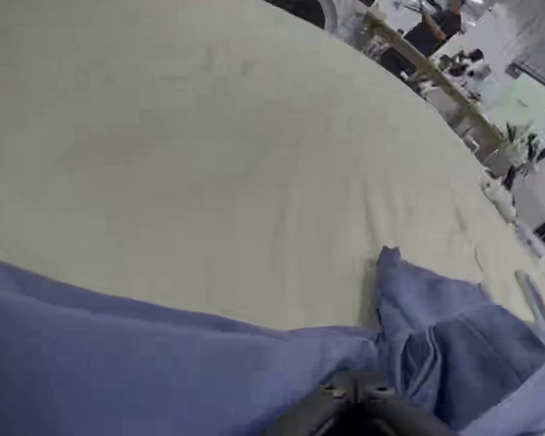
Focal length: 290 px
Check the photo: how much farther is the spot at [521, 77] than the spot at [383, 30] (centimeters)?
234.2 centimetres
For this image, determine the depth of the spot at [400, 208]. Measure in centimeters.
25.7 centimetres
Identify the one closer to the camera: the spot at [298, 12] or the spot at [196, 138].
the spot at [196, 138]
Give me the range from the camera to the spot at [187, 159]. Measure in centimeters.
16.1 centimetres
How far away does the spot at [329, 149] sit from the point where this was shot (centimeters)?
25.8 centimetres
